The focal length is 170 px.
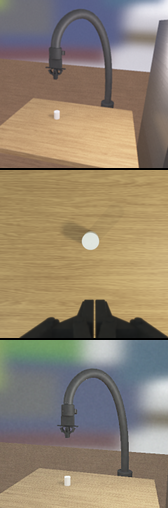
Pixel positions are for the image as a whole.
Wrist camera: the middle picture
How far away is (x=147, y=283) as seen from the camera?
0.37m

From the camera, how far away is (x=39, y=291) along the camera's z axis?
391mm

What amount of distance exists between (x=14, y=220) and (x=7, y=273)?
0.378 ft

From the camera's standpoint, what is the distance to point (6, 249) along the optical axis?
0.38m

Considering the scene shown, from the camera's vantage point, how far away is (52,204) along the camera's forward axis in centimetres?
35.4

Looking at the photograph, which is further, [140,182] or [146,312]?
[146,312]

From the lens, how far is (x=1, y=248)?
377 millimetres

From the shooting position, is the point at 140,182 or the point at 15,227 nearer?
the point at 140,182

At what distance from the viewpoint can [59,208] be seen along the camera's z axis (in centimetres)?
35.5

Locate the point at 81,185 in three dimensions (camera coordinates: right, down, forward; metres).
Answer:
(-0.004, -0.135, 0.344)

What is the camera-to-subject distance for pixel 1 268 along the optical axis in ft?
1.26

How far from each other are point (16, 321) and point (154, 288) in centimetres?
32.1

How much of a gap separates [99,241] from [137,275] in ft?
0.36

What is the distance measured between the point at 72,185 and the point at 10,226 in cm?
15.2

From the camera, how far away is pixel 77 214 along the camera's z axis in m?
0.35

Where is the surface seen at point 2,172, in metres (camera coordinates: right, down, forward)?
(-0.157, -0.158, 0.348)

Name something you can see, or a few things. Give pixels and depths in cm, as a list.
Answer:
- cylinder [90,240]: 32.1 cm
